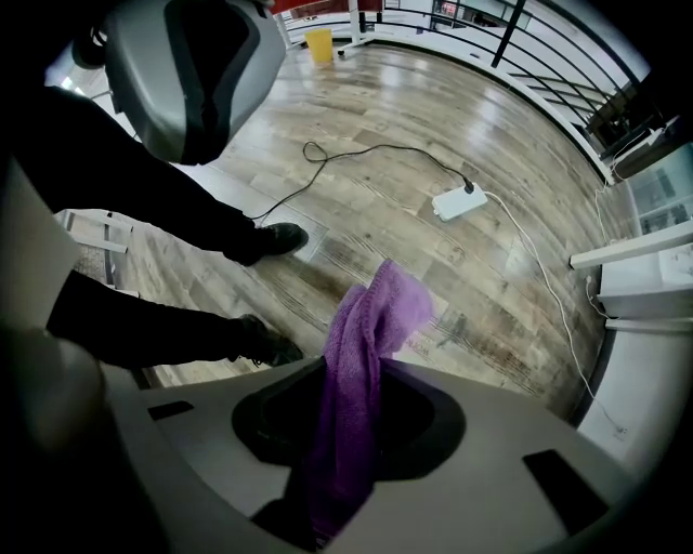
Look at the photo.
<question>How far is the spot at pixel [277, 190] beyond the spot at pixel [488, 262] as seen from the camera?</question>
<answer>~11.9 cm.</answer>
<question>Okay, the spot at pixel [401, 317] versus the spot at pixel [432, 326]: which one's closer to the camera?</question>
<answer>The spot at pixel [401, 317].</answer>
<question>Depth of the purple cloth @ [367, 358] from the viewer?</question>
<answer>~9.5 cm.</answer>
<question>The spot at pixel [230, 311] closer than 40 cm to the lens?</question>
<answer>Nope.</answer>
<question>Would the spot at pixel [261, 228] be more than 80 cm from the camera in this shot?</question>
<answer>Nope.</answer>
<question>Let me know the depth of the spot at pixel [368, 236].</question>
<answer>~53.3 cm.</answer>
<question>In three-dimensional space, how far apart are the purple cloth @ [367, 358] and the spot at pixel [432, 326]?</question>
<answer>~47.1 cm.</answer>
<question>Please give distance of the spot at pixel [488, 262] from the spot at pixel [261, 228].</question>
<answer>~79.9 cm.</answer>
